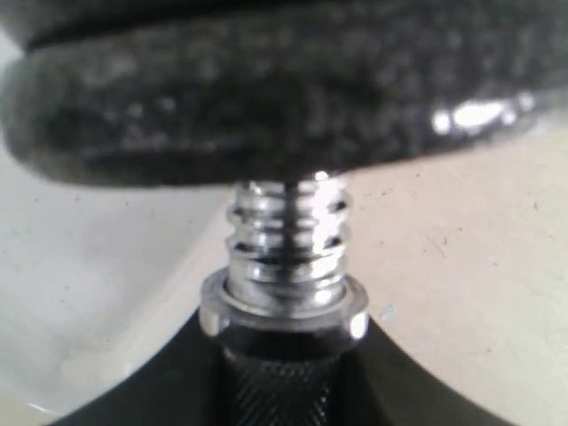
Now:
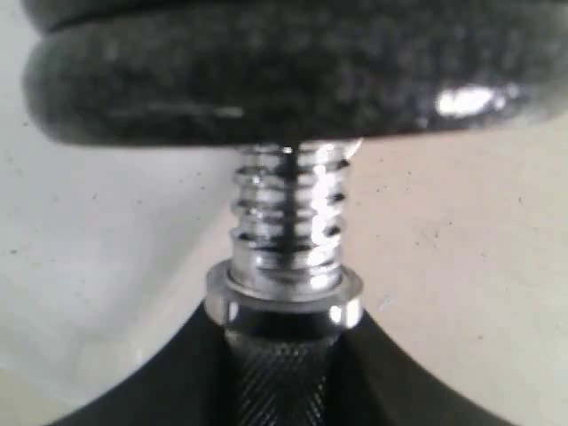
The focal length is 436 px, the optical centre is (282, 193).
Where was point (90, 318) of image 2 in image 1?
[75, 325]
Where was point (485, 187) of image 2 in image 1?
[500, 192]
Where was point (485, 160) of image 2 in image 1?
[501, 163]
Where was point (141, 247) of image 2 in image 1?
[129, 251]
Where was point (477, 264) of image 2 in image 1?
[488, 274]
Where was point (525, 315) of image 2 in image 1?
[536, 327]
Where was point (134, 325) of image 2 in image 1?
[122, 333]
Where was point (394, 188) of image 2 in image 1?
[402, 192]
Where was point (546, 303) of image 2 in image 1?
[558, 314]
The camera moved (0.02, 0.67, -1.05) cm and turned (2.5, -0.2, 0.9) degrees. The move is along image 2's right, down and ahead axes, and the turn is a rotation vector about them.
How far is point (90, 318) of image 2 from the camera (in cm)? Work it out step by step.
In image 1: (75, 325)
Lens distortion: small
Corrected for the turn = (75, 325) rotated by (-2.5, 0.2, -0.9) degrees = (76, 349)
Parallax in y = 349 - 318 = 31 px
Pixels from centre = 349 - 193 = 156 px
Depth = (focal length * move down - pixels from centre * move ahead) / parallax = (436 * 0.67 - 156 * (-1.05)) / 31 = (292.12 - (-163.8)) / 31 = 455.92 / 31 = 14.7 cm
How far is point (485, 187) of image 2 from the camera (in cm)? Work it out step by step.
In image 1: (500, 192)
Lens distortion: small
Corrected for the turn = (500, 192) rotated by (-2.5, 0.2, -0.9) degrees = (502, 208)
Parallax in y = 208 - 187 = 21 px
Pixels from centre = 208 - 193 = 15 px
Depth = (focal length * move down - pixels from centre * move ahead) / parallax = (436 * 0.67 - 15 * (-1.05)) / 21 = (292.12 - (-15.75)) / 21 = 307.87 / 21 = 14.7 cm
